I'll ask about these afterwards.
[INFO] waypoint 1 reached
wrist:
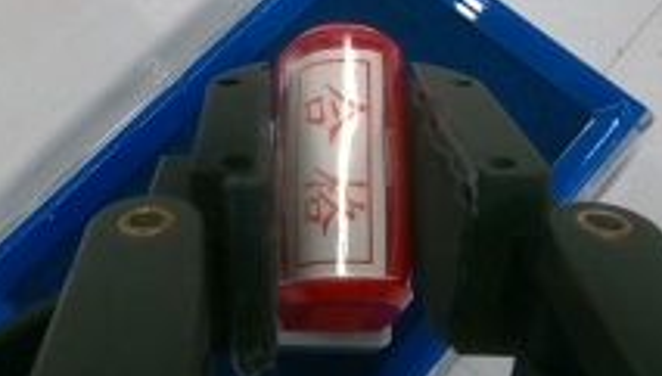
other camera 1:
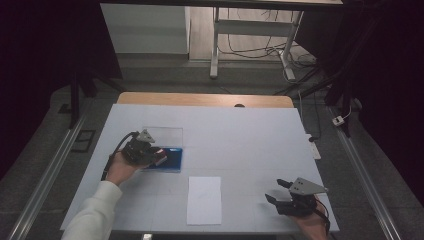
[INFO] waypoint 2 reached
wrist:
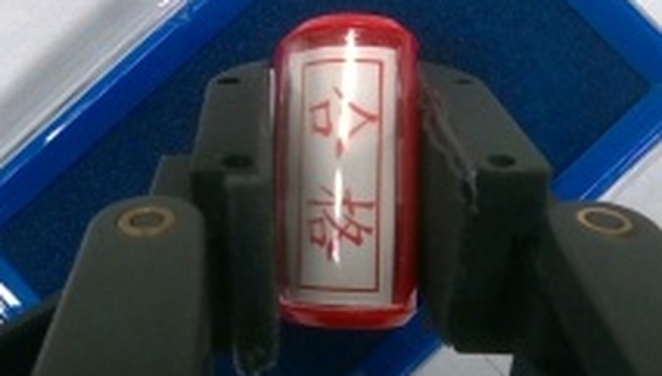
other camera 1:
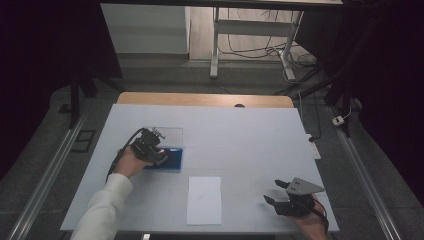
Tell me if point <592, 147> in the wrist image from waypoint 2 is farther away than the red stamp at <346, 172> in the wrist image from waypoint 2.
yes

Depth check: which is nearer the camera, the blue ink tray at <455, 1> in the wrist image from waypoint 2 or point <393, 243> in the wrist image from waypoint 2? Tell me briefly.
Point <393, 243> in the wrist image from waypoint 2 sits closer.

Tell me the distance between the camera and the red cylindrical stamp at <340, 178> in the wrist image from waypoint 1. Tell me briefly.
About 10.2 cm from the camera.

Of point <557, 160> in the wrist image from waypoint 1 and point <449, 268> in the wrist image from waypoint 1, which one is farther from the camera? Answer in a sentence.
Point <557, 160> in the wrist image from waypoint 1 is the farther one.

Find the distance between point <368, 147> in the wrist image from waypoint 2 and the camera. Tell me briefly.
Its depth is about 10.2 cm.

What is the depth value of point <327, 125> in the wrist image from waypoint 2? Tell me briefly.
It's 10.2 cm away.

